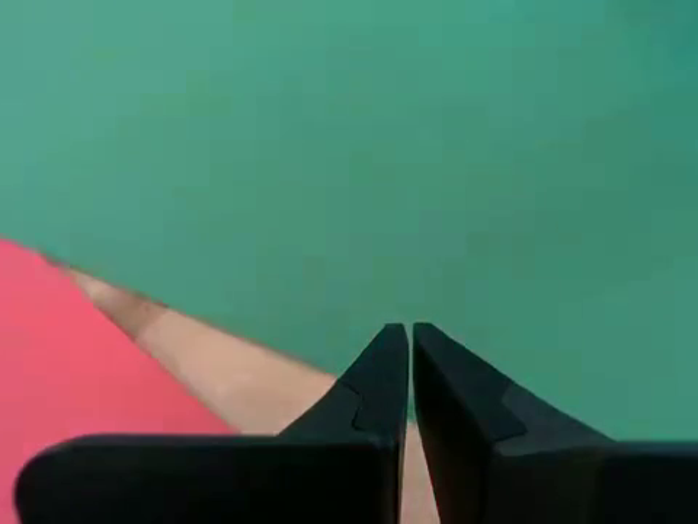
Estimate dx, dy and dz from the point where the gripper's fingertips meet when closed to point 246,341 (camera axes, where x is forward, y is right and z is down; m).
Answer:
(0.024, -0.040, 0.002)

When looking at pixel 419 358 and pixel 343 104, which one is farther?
pixel 343 104

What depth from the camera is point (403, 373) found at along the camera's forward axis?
0.081 metres

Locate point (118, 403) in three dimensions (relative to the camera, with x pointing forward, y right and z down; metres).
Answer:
(0.126, -0.062, 0.038)

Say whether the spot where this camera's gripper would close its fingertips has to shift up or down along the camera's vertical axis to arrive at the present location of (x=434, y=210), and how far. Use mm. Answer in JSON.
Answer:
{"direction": "up", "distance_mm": 37}

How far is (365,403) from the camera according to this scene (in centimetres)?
6.7

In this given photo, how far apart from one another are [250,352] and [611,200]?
0.126 meters

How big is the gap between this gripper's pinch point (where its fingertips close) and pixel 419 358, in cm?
2.4

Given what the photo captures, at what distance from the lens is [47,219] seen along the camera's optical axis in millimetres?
149

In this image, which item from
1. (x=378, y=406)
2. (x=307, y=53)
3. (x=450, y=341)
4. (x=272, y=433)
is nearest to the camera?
(x=378, y=406)

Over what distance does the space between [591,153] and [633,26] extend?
69 mm

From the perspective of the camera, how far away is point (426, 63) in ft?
0.584

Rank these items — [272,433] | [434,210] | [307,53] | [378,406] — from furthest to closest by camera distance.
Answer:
[307,53], [434,210], [272,433], [378,406]

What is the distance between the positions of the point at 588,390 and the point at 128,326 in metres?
0.131

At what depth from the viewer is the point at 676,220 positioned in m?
0.151

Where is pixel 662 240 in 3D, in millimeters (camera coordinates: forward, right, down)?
(148, 100, -7)

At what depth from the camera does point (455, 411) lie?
0.216 feet

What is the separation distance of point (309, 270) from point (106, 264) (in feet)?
0.202

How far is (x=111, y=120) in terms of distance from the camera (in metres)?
0.166

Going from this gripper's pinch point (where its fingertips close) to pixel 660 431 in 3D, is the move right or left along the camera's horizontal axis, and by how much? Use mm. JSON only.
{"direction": "right", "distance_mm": 73}

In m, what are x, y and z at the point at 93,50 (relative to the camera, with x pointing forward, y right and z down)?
(0.179, -0.097, -0.081)

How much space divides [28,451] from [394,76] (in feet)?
0.538

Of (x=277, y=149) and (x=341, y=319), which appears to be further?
(x=277, y=149)

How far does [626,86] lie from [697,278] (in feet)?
0.257

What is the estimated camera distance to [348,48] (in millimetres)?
181

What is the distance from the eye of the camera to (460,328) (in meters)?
0.137
